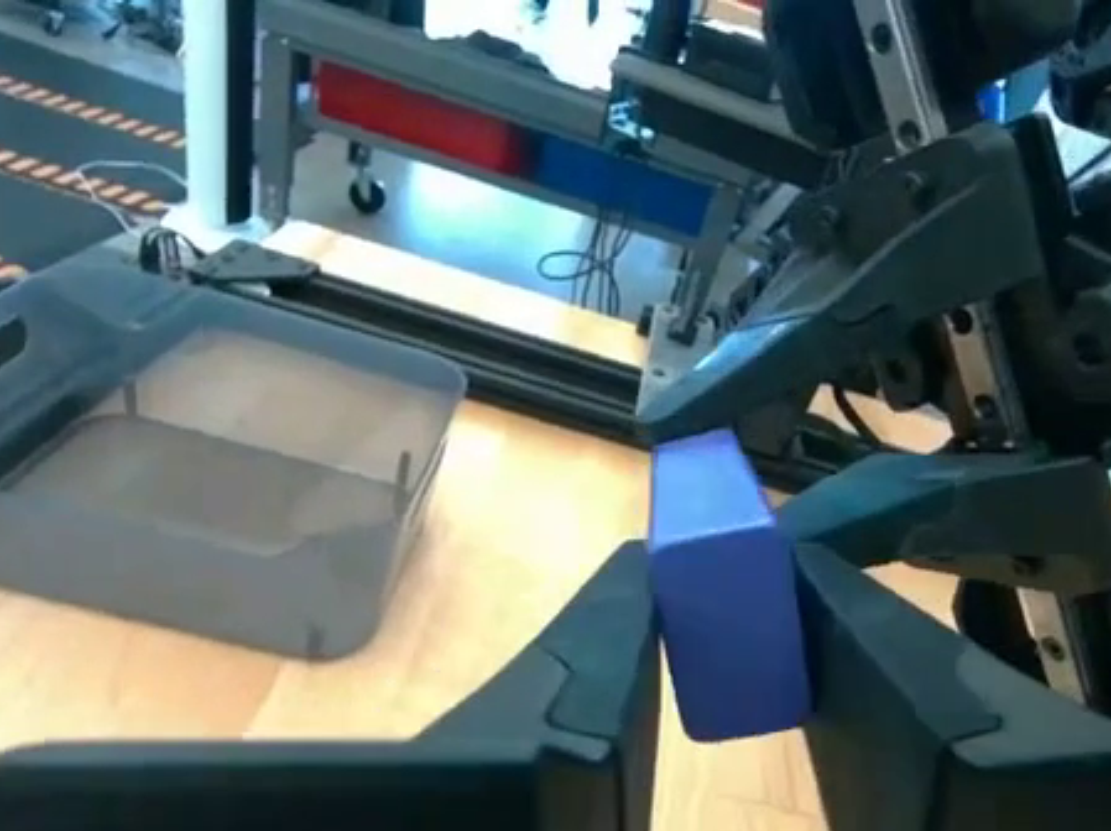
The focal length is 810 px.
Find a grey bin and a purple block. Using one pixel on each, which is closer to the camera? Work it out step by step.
Grey bin: at (169, 478), depth ≈ 38.7 cm
Purple block: at (723, 579), depth ≈ 8.7 cm
Compare the depths: 8.7 < 38.7
Answer: purple block
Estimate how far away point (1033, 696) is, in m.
0.065
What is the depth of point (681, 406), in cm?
14.3
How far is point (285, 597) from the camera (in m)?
0.307
